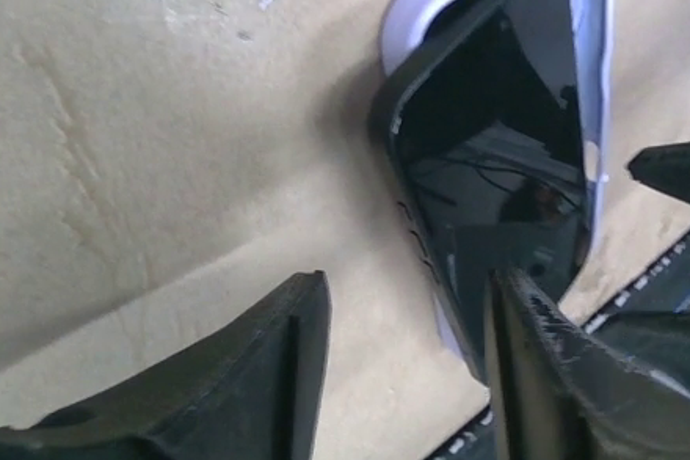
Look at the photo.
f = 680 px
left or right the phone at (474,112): right
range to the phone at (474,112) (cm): 16.8
